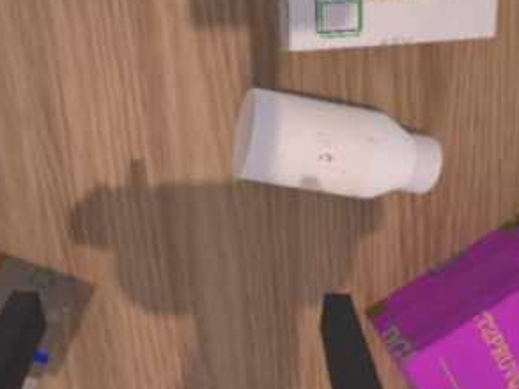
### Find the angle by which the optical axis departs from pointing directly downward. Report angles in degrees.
20

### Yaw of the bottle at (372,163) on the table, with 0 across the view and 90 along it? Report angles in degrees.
12

